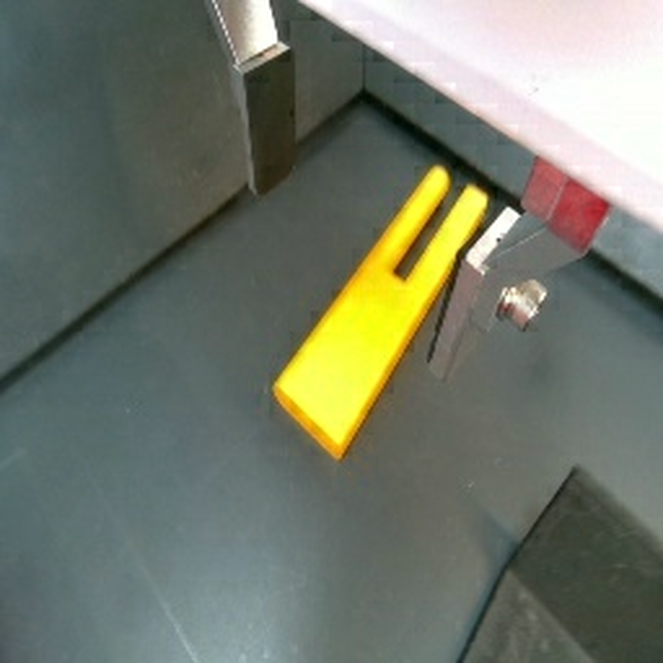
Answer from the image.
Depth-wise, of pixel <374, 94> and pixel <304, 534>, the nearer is pixel <304, 534>.
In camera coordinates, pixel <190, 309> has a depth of 22.1 centimeters.
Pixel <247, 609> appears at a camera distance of 15.9 centimeters.
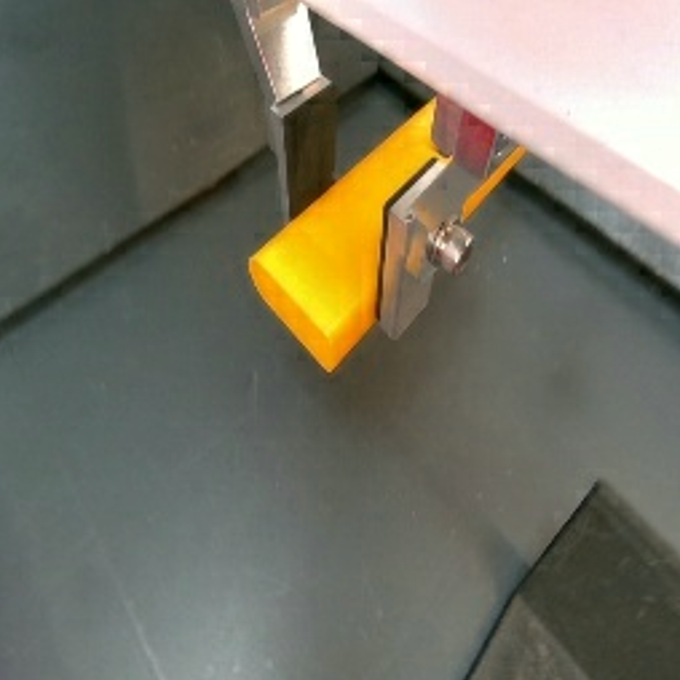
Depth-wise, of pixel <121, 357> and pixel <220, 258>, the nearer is pixel <121, 357>.
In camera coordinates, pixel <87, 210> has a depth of 19.8 centimeters.
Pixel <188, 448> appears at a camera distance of 17.0 centimeters.
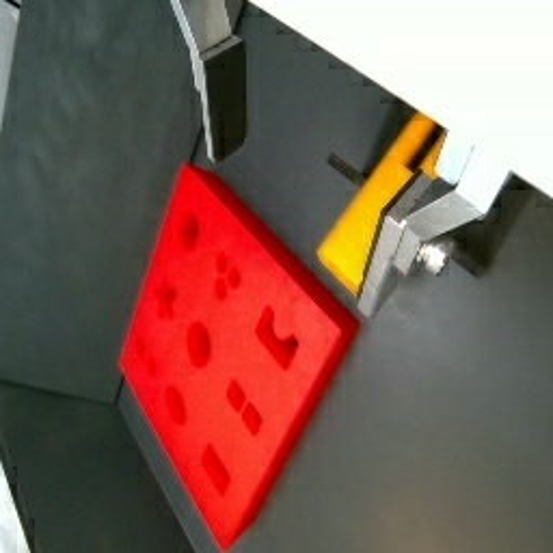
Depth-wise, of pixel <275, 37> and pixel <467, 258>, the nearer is pixel <467, 258>.
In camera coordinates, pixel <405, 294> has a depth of 29.9 centimeters.
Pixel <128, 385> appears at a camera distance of 52.9 centimeters.
